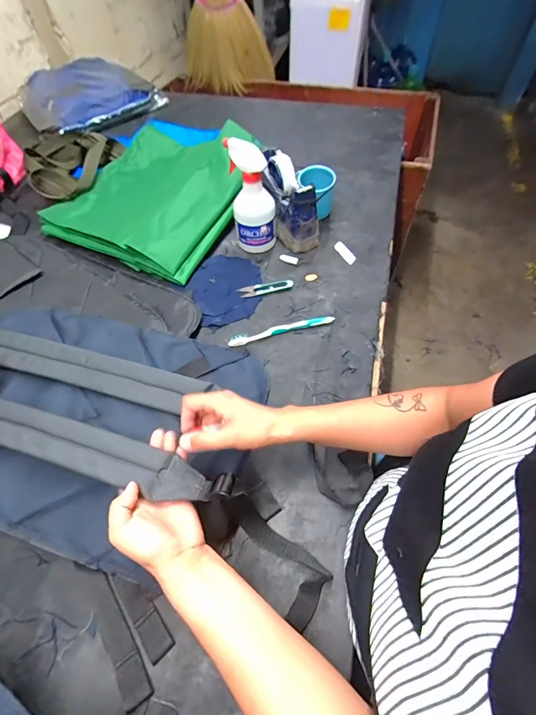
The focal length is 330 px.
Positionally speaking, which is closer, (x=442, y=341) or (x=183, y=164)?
(x=183, y=164)

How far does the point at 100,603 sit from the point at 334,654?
0.26m

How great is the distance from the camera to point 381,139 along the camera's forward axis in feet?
2.97

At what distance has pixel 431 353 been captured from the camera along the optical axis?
150.3cm

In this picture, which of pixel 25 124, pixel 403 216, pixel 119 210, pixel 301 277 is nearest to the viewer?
pixel 301 277

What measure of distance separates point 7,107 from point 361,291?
129.4 cm

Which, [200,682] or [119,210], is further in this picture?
[119,210]

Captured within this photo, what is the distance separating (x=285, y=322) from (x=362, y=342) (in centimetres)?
13.4

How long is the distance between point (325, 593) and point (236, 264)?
21.54 inches

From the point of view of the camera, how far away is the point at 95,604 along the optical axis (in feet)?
1.22

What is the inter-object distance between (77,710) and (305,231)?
0.72 m

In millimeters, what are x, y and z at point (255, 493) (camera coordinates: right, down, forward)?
(-15, 173, 426)

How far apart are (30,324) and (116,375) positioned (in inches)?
6.56

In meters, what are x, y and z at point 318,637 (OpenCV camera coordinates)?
(0.053, 0.293, 0.350)

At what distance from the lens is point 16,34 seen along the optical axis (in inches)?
41.18

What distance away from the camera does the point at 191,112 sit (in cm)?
106.7

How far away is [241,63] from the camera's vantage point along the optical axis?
1.53 m

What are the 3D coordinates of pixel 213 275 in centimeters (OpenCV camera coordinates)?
(-10.5, -15.7, 63.8)

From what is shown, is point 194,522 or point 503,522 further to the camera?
point 194,522

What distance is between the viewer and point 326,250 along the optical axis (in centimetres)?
67.9

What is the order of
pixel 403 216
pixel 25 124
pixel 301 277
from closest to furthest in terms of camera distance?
pixel 301 277 → pixel 25 124 → pixel 403 216

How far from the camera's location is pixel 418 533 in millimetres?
236

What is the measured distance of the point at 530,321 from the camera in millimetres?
1603
